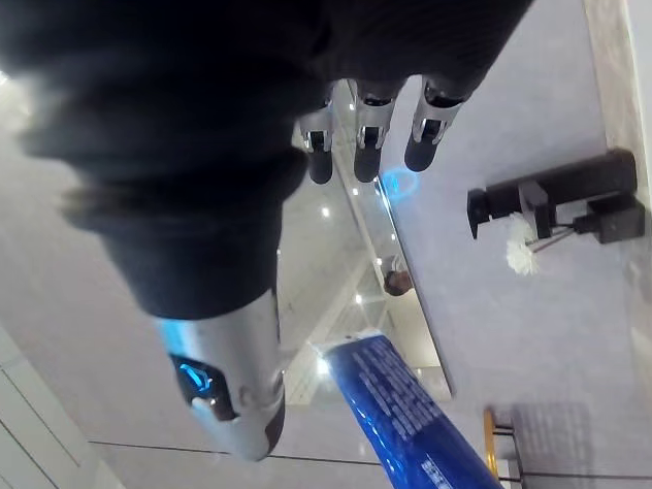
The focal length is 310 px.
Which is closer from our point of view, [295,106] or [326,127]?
[295,106]

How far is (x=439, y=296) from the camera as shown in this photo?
541 millimetres

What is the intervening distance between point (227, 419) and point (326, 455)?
89.3 cm

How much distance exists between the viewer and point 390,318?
583 millimetres

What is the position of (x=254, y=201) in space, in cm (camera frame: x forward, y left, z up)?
(6.2, 1.4, 0.9)

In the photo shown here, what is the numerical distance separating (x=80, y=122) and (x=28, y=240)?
1.20 meters

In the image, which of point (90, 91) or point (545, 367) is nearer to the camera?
point (90, 91)

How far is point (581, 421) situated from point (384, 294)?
406mm

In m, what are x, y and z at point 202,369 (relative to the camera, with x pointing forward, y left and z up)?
(0.080, 0.033, -0.033)

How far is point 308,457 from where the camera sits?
0.84 metres

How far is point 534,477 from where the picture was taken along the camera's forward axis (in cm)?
61.5

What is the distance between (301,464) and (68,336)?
85.4 centimetres

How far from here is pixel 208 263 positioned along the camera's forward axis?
6.5 cm

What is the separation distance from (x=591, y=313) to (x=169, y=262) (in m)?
0.61

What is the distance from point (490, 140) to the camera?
1.426ft

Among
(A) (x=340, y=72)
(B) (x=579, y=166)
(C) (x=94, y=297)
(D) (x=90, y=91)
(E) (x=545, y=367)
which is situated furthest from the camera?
(C) (x=94, y=297)

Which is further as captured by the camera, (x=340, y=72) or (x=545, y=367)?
(x=545, y=367)

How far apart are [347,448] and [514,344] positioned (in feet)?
1.66

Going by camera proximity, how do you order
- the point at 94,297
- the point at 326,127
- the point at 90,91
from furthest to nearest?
the point at 94,297
the point at 326,127
the point at 90,91

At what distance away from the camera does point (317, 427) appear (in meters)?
0.79

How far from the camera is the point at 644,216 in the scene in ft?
1.17

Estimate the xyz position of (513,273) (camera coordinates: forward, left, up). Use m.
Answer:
(0.494, -0.291, -0.046)

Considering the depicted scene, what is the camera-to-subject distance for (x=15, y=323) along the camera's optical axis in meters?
1.07
